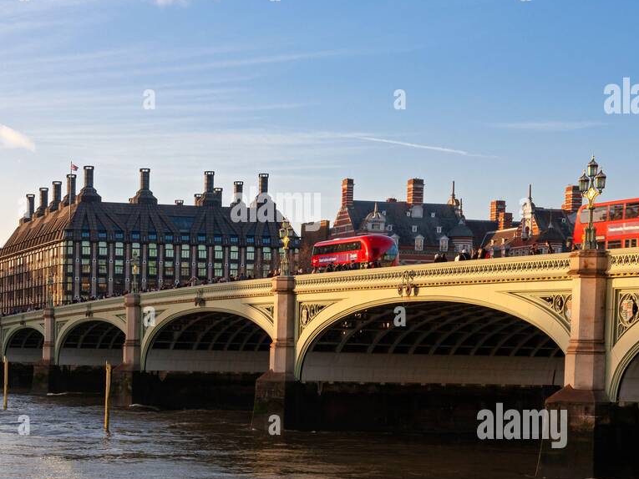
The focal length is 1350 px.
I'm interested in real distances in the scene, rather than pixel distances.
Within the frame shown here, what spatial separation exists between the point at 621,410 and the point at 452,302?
9.14 meters

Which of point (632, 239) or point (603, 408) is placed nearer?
point (603, 408)

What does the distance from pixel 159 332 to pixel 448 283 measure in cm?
3126

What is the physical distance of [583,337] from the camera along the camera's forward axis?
116ft

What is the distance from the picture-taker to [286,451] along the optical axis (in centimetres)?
4541

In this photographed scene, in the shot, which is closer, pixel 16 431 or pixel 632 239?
pixel 632 239

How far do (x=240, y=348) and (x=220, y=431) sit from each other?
745 inches

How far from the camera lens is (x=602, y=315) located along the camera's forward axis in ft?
116

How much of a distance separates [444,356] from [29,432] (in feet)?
56.6

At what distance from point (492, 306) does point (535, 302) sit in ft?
6.44

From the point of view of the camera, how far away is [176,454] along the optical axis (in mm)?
44451

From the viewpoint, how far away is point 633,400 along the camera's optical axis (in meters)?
35.2

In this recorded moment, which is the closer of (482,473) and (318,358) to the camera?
(482,473)

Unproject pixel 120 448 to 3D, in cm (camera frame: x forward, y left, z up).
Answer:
(4644, 690, -726)

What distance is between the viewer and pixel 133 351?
72175mm

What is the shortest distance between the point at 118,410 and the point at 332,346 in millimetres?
19336

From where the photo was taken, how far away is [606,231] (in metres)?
47.5

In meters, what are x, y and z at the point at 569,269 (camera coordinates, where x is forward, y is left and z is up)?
(36.26, -6.68, -0.82)

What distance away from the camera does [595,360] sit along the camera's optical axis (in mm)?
35076

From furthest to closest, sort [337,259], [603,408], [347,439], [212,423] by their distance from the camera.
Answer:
[337,259]
[212,423]
[347,439]
[603,408]

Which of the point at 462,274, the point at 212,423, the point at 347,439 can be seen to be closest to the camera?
the point at 462,274

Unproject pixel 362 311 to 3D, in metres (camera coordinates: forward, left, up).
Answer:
(50.03, -1.61, -2.68)

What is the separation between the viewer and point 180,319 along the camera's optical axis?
6747 centimetres
